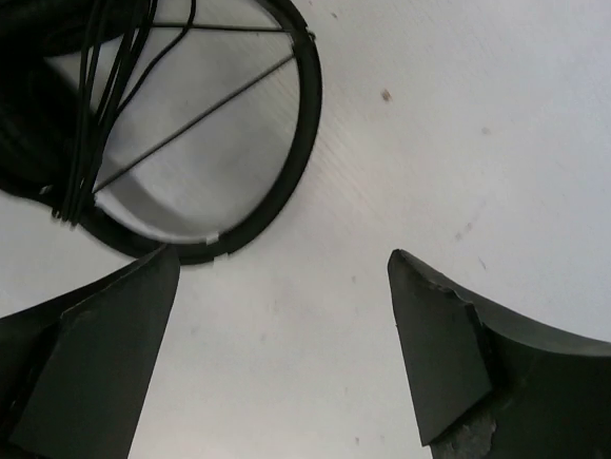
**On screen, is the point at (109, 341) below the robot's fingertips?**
Yes.

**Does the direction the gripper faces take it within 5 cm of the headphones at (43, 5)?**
No.

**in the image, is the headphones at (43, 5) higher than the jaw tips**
Yes.

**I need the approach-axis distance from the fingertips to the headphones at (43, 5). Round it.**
9 cm.

